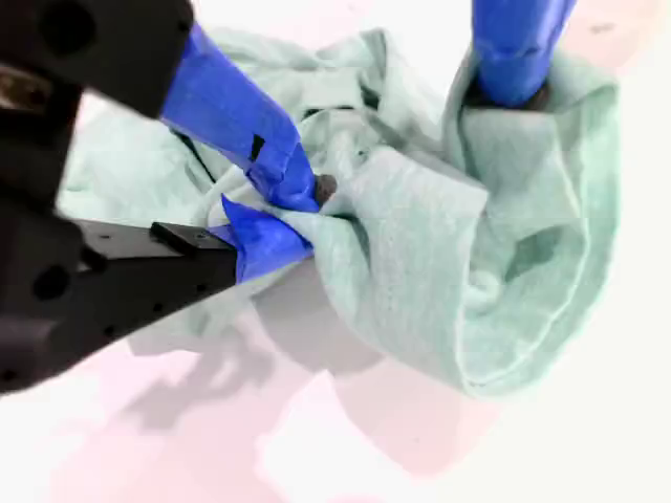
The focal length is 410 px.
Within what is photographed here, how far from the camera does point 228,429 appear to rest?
21.0 centimetres

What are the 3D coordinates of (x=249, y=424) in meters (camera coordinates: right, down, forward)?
(-0.045, 0.085, 0.208)

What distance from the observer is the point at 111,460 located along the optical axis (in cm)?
21.7

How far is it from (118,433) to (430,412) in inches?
6.51

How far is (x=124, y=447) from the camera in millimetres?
217

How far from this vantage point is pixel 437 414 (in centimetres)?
19.3

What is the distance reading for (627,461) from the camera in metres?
0.17

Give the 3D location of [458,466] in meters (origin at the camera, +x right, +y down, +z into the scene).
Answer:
(0.053, 0.093, 0.182)

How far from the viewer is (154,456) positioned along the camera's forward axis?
213mm

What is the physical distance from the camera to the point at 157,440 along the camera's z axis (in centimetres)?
21.6

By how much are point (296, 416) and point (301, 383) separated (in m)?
0.02

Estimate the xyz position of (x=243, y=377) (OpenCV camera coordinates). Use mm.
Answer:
(-50, 64, 217)

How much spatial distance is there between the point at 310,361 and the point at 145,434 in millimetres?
98

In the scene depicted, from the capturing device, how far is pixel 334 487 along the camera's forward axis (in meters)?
0.19

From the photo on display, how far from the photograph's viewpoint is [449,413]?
0.630ft

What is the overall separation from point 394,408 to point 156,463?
12.6cm

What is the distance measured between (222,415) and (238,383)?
0.02 meters
